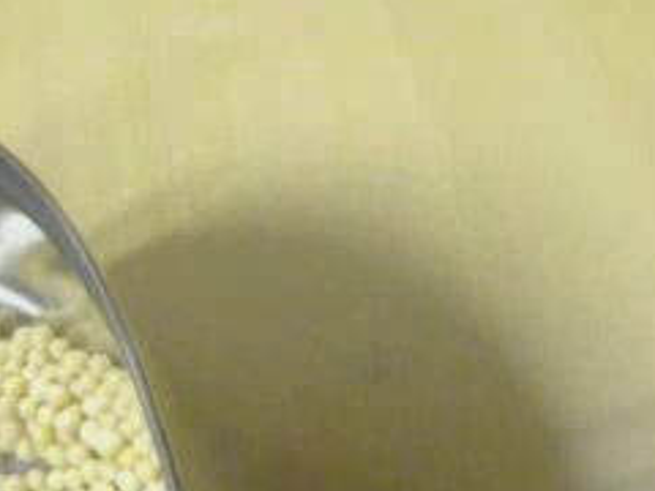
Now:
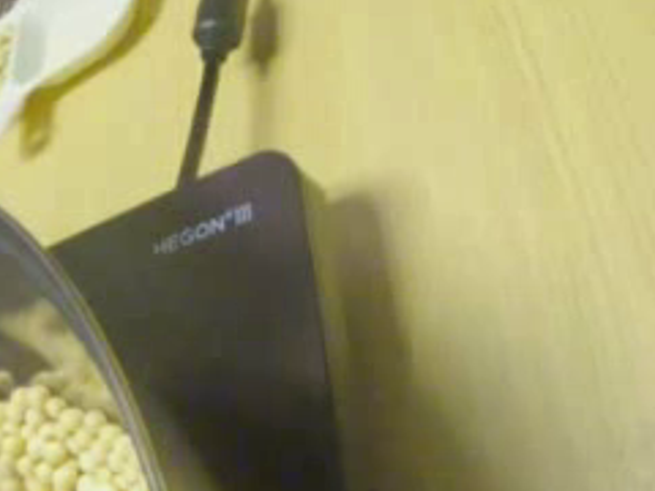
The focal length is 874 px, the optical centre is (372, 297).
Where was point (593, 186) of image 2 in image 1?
out of view
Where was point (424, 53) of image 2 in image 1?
out of view
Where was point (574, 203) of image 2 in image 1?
out of view
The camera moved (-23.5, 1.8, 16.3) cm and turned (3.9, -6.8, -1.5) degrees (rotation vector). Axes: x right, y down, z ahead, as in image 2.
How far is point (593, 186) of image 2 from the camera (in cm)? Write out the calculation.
In image 1: out of view, so can't triangulate
Depth ≈ 24.5 cm
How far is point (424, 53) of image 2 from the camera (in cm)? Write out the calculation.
In image 1: out of view, so can't triangulate
Depth ≈ 29.5 cm
